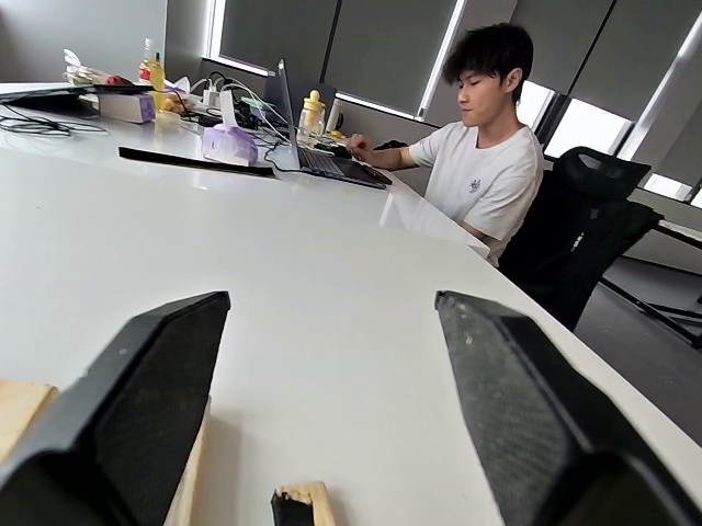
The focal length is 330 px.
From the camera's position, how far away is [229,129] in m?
0.662

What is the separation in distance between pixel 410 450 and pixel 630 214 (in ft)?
3.383

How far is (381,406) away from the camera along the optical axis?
0.715ft

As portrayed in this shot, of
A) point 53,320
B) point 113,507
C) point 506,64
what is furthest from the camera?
point 506,64

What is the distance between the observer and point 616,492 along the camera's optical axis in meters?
0.045

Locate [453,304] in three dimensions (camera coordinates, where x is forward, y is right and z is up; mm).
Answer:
(91, 30, -6)

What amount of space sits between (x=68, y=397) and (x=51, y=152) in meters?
0.607

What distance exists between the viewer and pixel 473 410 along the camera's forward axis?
0.076m

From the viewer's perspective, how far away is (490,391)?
69mm

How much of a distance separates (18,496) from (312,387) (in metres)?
0.181

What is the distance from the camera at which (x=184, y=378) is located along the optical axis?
75 mm

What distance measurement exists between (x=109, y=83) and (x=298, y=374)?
97.0 centimetres

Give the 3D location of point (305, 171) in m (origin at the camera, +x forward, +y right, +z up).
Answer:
(0.796, -0.094, 0.264)

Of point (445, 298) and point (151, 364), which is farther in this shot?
point (445, 298)

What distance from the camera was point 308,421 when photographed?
0.634 feet

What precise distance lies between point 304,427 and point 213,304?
0.125m

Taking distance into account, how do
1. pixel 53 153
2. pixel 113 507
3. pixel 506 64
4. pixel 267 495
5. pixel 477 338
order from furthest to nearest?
pixel 506 64
pixel 53 153
pixel 267 495
pixel 477 338
pixel 113 507

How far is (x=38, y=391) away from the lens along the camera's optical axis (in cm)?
14.4

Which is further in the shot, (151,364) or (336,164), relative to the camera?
(336,164)

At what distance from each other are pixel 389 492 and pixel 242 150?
67.1 cm

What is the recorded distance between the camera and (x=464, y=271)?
1.674 feet

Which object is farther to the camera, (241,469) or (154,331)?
(241,469)

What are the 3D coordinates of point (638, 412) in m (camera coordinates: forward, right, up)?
(0.273, 0.243, -0.108)
